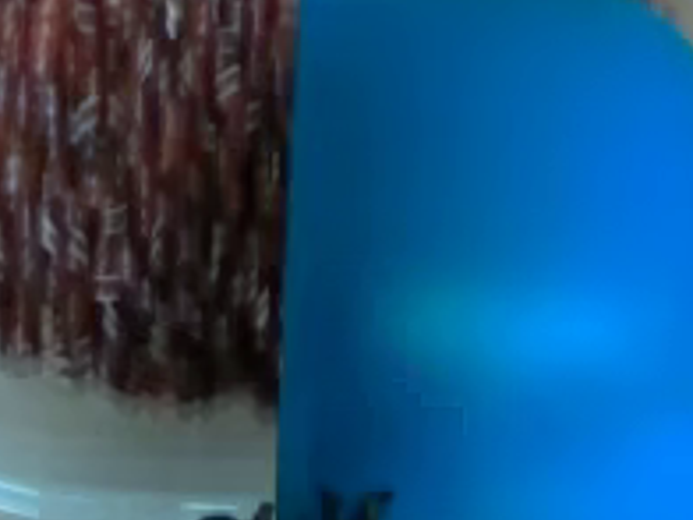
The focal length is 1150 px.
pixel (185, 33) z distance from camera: 19.8 centimeters
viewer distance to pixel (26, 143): 19.7 centimeters
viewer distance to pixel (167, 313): 20.6 centimeters
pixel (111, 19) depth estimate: 19.6 centimeters
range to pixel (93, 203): 20.0 centimeters
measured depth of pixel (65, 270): 20.3 centimeters
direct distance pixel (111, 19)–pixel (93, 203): 3.2 centimeters
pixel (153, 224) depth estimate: 20.2 centimeters
